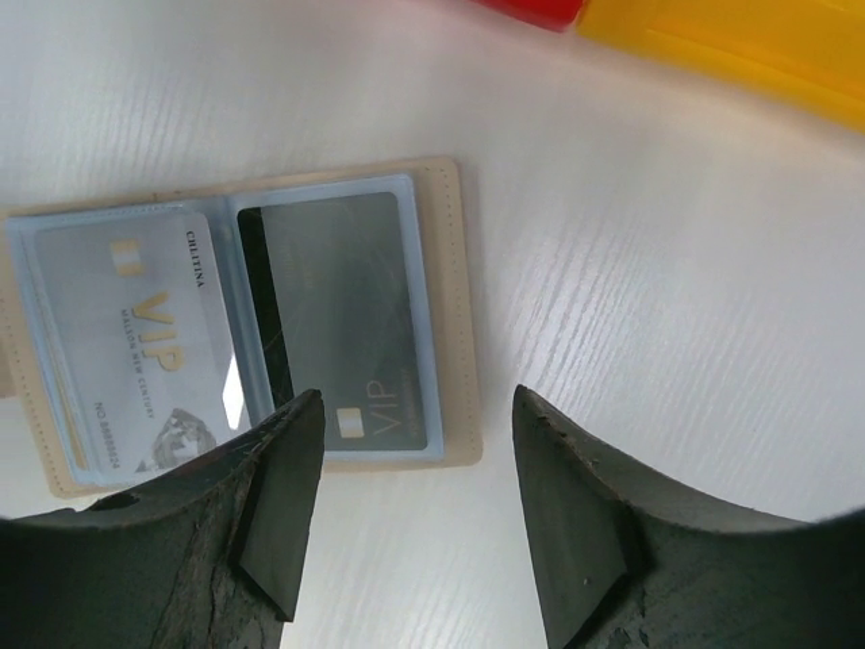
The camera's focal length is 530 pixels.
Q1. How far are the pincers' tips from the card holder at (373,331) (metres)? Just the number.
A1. 0.046

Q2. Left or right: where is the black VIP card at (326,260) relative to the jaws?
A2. left

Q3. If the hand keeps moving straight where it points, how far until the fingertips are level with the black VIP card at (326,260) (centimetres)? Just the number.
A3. 5.6

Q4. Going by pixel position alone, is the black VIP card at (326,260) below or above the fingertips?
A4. above

